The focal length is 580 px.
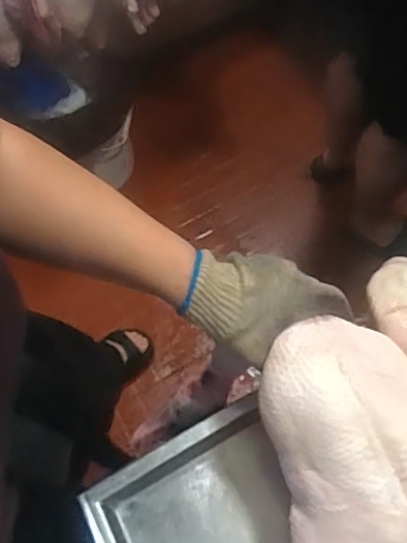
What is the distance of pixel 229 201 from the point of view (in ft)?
5.963

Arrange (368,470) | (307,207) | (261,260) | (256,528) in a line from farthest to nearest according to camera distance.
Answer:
1. (307,207)
2. (256,528)
3. (261,260)
4. (368,470)

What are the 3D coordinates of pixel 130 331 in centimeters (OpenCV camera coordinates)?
(-18.0, 14.6, 145.5)

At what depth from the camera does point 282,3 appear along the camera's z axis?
1.461m

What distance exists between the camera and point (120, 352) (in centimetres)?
141.5

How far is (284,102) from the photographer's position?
1805mm

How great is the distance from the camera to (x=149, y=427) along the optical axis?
0.665 m

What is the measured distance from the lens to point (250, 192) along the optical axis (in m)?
1.795

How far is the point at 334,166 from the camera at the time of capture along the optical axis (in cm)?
159.7

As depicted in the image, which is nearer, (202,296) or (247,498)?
(202,296)

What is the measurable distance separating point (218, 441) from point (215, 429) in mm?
12

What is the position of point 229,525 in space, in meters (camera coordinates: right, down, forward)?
(0.025, 0.238, 0.561)

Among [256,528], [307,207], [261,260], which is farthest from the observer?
[307,207]

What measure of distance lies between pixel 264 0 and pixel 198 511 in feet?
4.320

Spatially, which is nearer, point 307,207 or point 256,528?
point 256,528

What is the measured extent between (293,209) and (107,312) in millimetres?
650

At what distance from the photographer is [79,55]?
50.56 inches

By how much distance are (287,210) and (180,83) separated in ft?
1.752

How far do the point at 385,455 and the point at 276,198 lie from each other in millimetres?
1364

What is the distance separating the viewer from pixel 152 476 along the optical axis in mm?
582

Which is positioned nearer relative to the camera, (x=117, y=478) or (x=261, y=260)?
(x=261, y=260)

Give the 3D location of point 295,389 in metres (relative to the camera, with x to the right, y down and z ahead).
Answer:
(0.073, 0.091, 0.458)

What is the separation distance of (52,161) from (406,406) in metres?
0.339
